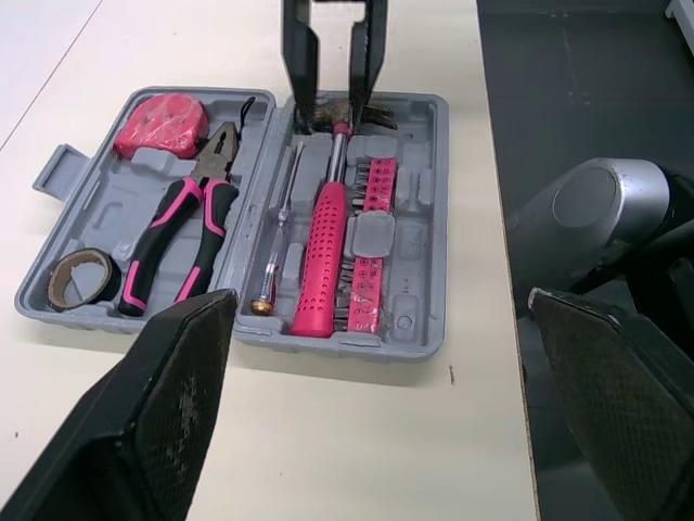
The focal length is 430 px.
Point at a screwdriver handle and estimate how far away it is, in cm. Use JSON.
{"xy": [181, 198], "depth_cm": 27.5}
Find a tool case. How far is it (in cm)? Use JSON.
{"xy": [110, 192], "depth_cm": 29.9}
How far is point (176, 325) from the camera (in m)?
0.073
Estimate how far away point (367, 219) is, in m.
0.258
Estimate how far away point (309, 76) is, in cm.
22.0
